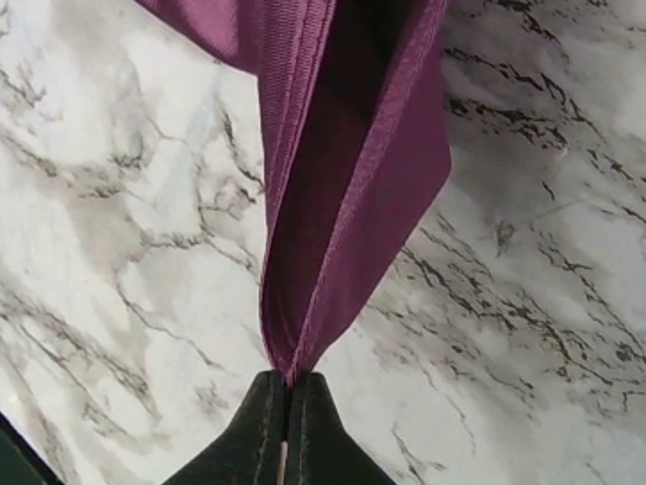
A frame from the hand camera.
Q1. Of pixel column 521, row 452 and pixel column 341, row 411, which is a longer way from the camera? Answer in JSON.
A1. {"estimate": "pixel column 341, row 411"}

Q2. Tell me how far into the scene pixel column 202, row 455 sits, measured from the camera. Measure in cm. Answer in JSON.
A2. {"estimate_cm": 9.8}

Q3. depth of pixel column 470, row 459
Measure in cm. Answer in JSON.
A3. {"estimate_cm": 20.6}

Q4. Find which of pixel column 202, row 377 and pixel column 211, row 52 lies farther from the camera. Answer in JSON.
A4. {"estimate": "pixel column 202, row 377"}

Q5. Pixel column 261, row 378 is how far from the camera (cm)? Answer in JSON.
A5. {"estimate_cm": 14.1}

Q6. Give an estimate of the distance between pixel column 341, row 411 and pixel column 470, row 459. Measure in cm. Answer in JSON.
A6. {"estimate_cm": 4.6}

